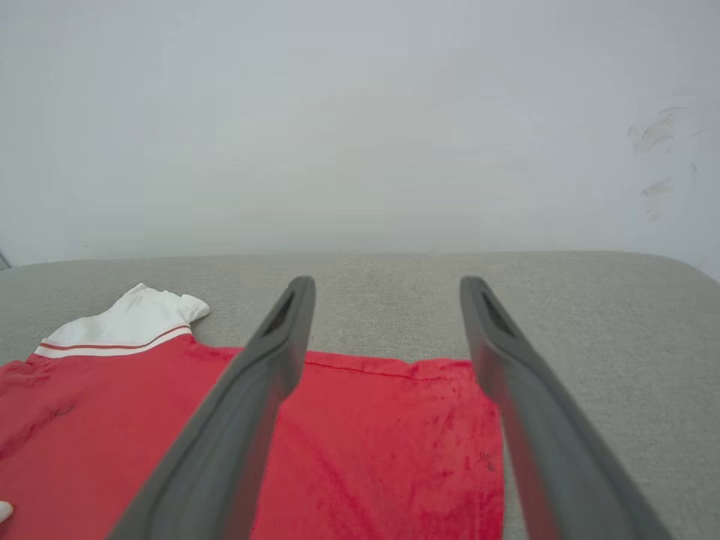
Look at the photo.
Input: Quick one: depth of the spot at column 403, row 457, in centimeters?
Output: ~24.3 centimeters
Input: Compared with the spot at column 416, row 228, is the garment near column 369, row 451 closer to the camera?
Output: yes
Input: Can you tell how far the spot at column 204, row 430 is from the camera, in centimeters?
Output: ~6.5 centimeters
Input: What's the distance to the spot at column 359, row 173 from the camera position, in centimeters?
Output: ~62.2 centimeters
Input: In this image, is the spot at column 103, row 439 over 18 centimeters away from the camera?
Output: yes
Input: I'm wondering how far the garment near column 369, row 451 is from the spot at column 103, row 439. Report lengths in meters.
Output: ~0.205 meters
